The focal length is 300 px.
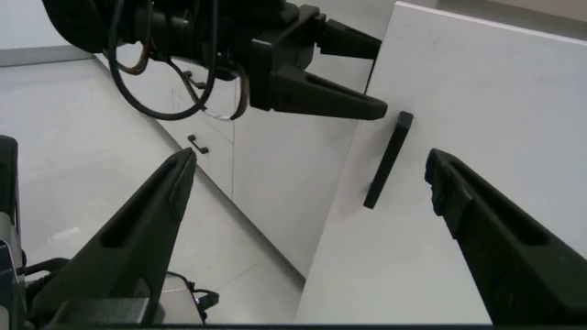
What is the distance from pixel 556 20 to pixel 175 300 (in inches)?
25.53

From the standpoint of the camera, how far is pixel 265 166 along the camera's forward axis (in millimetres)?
731

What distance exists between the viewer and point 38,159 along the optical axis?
1115mm

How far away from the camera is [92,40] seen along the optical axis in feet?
0.792

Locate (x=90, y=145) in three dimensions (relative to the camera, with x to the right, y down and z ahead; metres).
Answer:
(-0.795, -0.080, 1.194)

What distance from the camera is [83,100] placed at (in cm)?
142.9

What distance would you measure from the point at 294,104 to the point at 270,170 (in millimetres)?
523

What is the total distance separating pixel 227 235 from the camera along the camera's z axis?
37.23 inches

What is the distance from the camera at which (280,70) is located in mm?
201

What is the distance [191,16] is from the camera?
0.223 metres

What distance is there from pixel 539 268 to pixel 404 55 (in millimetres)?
182

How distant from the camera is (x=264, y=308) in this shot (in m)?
0.782

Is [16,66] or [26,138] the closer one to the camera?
[26,138]

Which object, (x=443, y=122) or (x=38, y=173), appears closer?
(x=443, y=122)

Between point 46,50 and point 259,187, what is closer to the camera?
point 259,187

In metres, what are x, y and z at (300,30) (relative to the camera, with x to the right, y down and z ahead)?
(0.009, -0.104, 0.231)

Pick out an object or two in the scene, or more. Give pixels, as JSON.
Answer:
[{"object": "handle", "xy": [385, 160]}]

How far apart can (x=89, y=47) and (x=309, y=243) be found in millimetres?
564
